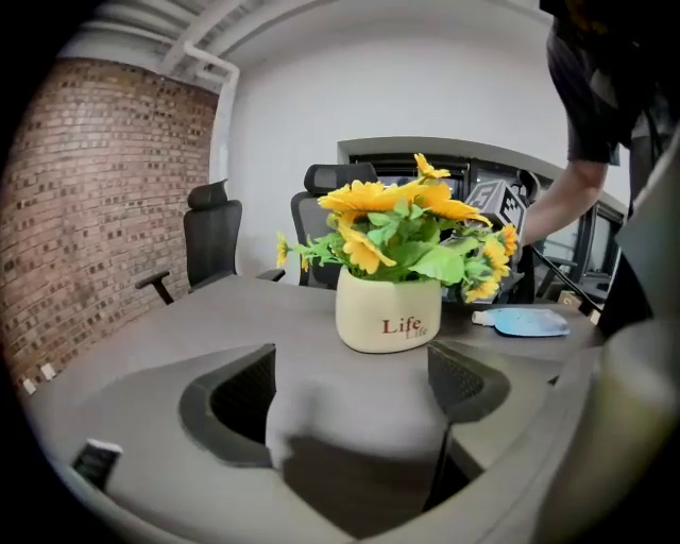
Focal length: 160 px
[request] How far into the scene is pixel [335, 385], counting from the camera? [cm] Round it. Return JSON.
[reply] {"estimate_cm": 12}
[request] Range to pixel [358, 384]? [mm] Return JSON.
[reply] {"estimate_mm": 117}
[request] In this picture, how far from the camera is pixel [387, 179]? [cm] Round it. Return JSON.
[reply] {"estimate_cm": 115}
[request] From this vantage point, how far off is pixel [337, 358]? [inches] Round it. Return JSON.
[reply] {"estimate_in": 6}
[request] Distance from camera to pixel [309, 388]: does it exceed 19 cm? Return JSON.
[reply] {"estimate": false}
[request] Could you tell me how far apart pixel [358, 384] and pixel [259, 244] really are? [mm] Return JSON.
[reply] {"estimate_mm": 1472}
